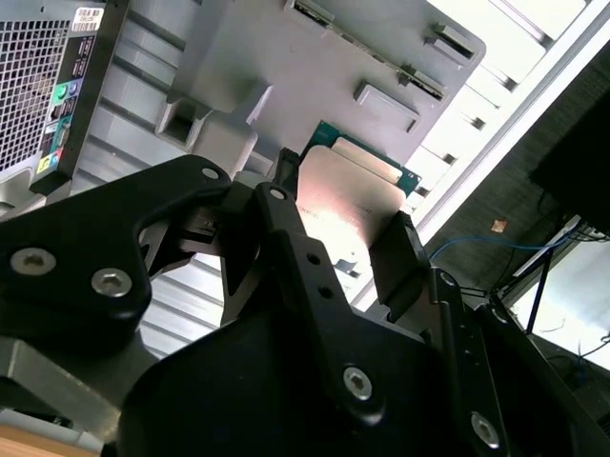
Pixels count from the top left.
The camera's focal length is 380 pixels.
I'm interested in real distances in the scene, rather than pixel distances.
Determine the distance from the spot at pixel [230, 147] to the spot at pixel [601, 249].
Answer: Just about 144.6 cm.
Determine the distance from the spot at pixel [586, 281] to the spot at pixel [502, 425].
Answer: Just about 154.9 cm.
Determine the distance from the spot at pixel [332, 248] to the spot at pixel [301, 291].
Answer: Just about 8.0 cm.
